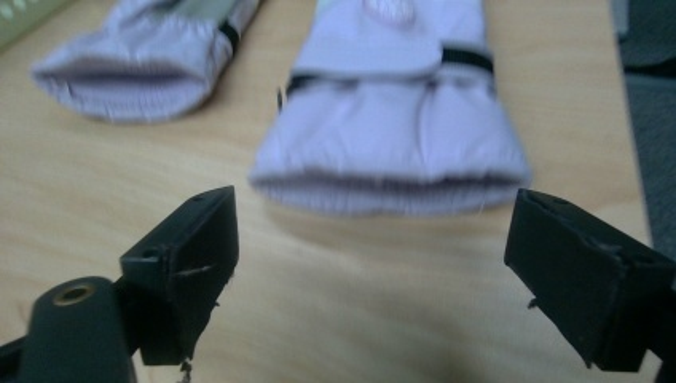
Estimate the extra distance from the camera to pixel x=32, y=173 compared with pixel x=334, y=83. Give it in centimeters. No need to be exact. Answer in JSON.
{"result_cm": 5}
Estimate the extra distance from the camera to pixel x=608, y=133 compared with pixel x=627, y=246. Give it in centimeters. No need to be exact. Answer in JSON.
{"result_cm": 10}
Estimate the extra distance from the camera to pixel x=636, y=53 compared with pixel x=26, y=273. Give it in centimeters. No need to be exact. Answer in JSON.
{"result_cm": 89}
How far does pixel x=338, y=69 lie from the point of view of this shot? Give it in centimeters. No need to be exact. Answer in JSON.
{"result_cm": 16}
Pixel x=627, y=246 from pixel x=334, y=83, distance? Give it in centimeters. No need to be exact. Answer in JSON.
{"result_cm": 12}
